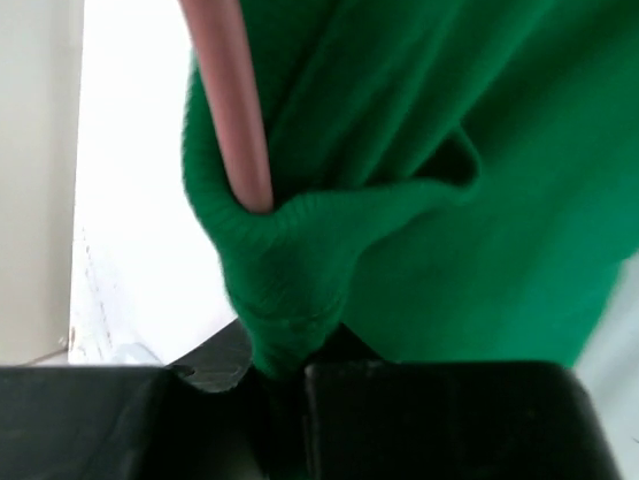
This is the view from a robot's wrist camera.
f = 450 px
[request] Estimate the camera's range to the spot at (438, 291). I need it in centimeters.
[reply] 20.6
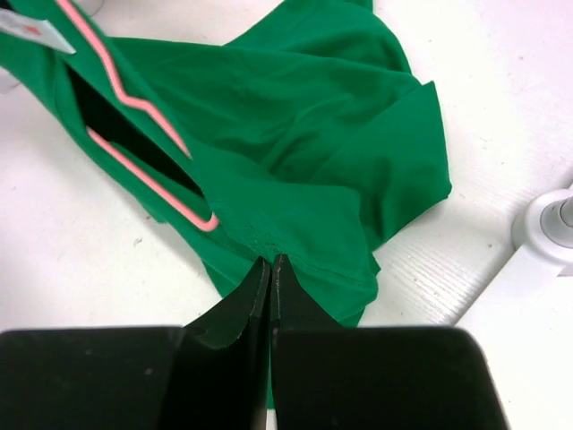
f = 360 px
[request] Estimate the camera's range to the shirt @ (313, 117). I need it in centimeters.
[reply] 33.9
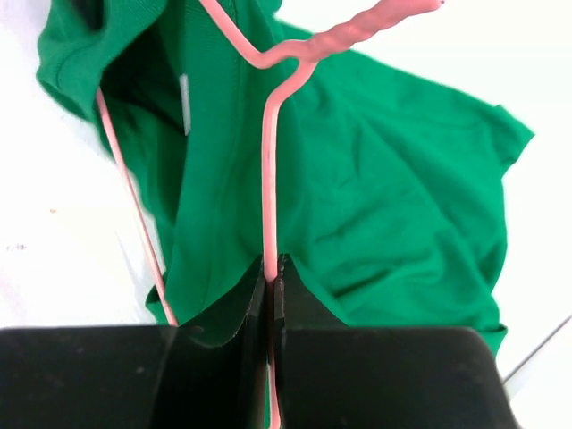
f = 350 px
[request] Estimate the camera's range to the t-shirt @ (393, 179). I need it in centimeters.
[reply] 29.1
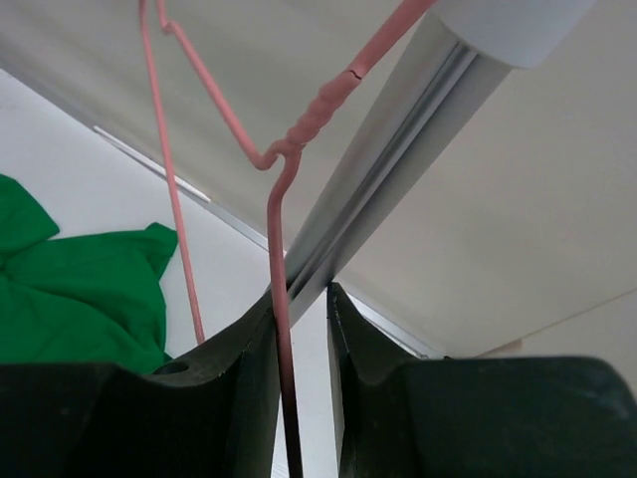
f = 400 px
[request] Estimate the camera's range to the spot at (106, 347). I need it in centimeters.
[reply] 48.3
